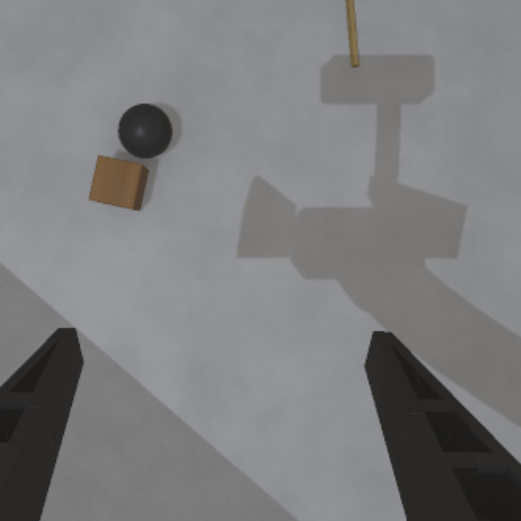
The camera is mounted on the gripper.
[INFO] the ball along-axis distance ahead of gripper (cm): 21.6
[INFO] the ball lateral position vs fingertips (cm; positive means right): -5.4
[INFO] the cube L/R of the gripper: left
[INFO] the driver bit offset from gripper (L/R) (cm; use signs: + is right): +9.7
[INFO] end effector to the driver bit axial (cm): 29.9
